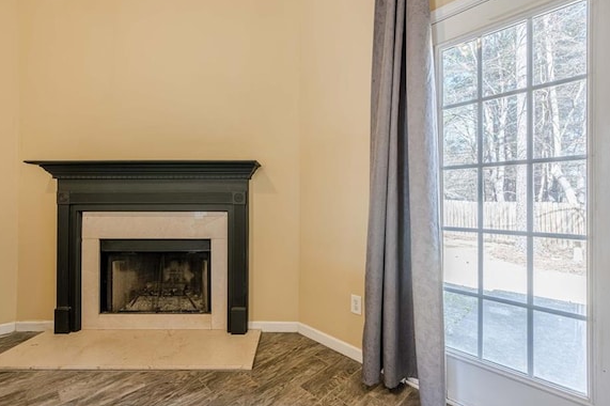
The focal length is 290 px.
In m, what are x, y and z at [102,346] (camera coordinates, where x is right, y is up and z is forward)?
(-1.33, -0.94, 1.87)

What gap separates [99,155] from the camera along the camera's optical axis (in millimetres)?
2163

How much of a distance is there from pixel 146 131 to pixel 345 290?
6.13 ft

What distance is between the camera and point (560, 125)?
118 cm

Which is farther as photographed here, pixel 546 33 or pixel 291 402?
pixel 291 402

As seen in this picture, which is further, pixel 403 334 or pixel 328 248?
pixel 328 248

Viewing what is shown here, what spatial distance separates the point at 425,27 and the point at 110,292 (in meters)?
2.68

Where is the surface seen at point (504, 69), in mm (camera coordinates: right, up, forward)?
(879, 589, 1325)

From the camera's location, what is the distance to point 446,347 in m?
1.51

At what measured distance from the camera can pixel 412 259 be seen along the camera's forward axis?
54.7 inches

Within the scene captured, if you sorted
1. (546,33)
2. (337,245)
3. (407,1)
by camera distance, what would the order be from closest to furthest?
1. (546,33)
2. (407,1)
3. (337,245)

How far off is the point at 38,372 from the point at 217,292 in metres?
1.06

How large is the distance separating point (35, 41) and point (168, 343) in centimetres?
246

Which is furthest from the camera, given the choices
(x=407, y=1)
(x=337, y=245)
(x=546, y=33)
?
(x=337, y=245)

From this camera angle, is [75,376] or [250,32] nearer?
[75,376]

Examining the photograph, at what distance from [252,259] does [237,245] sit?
189 millimetres

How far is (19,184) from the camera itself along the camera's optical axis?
2.12 meters

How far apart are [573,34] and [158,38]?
8.09ft

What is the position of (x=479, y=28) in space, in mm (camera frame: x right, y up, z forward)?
(799, 807, 1375)

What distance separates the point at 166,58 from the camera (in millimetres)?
2192

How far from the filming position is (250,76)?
221 cm

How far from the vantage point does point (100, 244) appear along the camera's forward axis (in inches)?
83.7

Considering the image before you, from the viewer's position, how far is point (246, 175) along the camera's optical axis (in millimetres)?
2105
